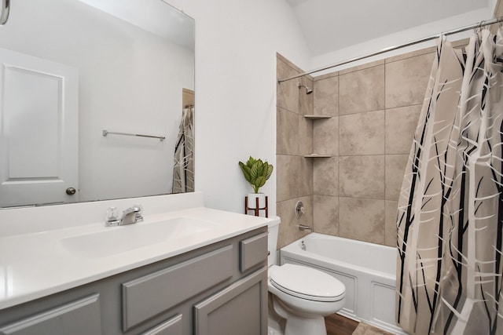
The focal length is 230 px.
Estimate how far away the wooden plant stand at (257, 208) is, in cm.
164.3
